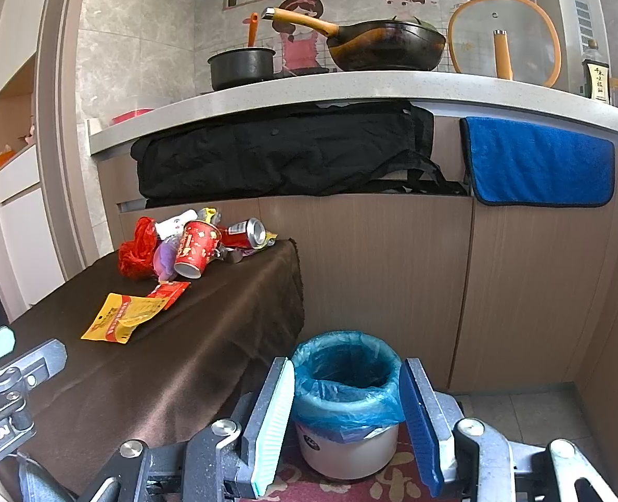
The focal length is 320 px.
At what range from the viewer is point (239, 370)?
16.51 inches

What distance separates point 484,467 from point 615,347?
811 millimetres

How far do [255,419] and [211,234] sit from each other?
1.619 ft

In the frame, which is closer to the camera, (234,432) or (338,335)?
(234,432)

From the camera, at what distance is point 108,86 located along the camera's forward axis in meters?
0.726

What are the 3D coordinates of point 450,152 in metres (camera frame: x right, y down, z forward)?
(0.256, -0.190, 0.539)

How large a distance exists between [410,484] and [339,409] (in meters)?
0.316

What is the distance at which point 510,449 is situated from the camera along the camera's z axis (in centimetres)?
5.6

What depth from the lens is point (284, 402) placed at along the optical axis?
0.317ft

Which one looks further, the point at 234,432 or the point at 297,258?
the point at 297,258

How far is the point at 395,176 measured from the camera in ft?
1.908

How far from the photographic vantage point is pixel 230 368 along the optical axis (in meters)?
0.397

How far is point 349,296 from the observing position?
2.304ft

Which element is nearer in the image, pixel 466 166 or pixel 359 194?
pixel 466 166

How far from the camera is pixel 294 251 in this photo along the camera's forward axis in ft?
2.243

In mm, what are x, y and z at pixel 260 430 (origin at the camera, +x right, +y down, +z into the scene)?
(-14, 46, 74)

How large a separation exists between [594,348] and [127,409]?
0.965m
